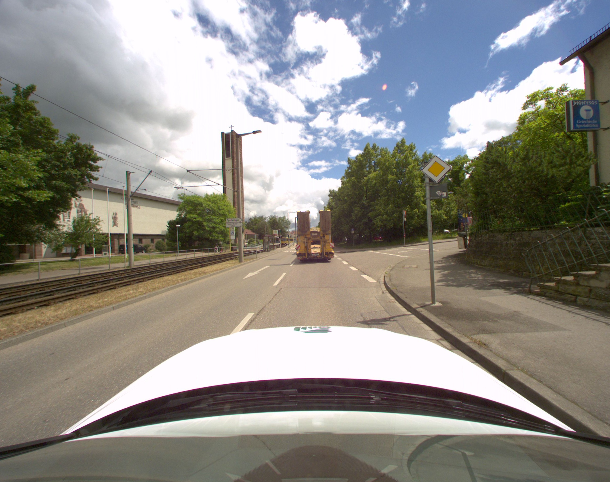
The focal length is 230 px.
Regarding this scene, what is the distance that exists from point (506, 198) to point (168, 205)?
77.5 meters

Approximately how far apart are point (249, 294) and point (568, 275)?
735 cm

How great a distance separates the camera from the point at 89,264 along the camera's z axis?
1855cm

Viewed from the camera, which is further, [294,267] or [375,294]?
[294,267]

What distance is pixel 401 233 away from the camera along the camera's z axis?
31.1 meters

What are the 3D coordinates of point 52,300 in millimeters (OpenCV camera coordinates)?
(-7566, 1771, 6723)

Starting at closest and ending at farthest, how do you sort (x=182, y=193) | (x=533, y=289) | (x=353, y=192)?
(x=533, y=289)
(x=353, y=192)
(x=182, y=193)

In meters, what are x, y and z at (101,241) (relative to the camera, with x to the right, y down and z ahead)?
(-22.08, 0.14, 24.29)

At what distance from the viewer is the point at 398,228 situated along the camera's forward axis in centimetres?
3068

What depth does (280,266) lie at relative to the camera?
14.1m

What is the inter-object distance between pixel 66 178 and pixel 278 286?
16.9m

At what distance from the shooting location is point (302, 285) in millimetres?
7754

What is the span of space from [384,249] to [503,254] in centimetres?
1485

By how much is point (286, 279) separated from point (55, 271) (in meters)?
16.8

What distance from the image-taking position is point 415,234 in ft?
97.8

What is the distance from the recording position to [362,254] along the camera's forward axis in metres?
19.7

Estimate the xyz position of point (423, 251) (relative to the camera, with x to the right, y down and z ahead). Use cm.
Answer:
(837, 81, 1668)

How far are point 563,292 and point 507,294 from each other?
0.87 m

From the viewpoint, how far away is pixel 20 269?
50.1 ft

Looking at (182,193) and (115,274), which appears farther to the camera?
(182,193)

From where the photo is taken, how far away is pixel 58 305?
21.1 ft

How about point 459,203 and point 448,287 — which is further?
point 459,203

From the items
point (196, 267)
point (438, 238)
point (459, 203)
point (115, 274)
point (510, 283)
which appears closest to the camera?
point (510, 283)
